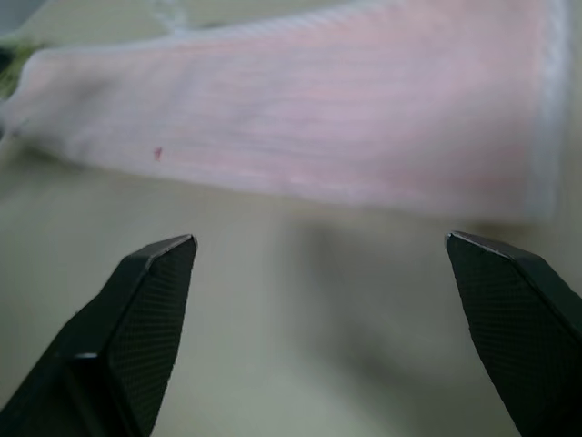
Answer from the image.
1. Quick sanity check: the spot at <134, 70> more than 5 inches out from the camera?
Yes.
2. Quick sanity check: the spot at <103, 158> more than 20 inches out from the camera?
No.
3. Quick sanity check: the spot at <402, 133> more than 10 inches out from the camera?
No.
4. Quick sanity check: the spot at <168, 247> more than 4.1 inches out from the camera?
No.
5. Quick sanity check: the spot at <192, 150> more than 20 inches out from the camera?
No.
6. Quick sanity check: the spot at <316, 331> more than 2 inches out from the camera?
Yes.
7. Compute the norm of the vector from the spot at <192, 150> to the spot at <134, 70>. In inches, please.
6
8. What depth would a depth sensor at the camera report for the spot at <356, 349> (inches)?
5
